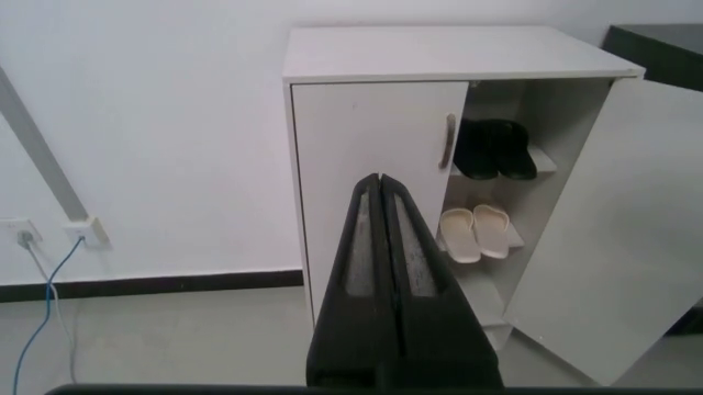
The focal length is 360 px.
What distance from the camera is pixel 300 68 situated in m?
0.397

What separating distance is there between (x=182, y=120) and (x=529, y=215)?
2.133 feet

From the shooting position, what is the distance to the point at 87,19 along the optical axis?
542mm

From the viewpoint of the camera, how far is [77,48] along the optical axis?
1.854 ft

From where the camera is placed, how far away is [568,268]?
590 millimetres

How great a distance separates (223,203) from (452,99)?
1.757ft

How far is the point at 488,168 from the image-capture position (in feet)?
1.800

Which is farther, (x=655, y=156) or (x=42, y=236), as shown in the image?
(x=42, y=236)

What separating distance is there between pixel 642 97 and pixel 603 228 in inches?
7.53

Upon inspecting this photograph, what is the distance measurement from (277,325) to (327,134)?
0.591m

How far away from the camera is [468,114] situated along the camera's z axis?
69.4 centimetres

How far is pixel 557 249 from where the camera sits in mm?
589

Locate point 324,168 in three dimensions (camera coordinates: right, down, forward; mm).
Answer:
(-34, -44, 457)

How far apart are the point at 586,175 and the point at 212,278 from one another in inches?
31.75

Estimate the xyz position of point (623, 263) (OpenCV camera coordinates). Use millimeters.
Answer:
(398, 89, 527)

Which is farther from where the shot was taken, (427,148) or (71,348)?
(71,348)

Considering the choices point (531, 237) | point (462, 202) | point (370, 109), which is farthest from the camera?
point (462, 202)

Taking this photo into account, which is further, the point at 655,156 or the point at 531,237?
the point at 531,237

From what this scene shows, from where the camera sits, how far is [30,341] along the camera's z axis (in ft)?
2.719

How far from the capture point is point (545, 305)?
0.656 m

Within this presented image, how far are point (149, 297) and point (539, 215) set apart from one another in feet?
2.973

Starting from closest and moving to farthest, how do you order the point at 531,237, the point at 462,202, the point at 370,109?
1. the point at 370,109
2. the point at 531,237
3. the point at 462,202

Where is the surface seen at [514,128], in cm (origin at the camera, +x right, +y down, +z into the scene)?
(27.6, -12.6, 61.2)
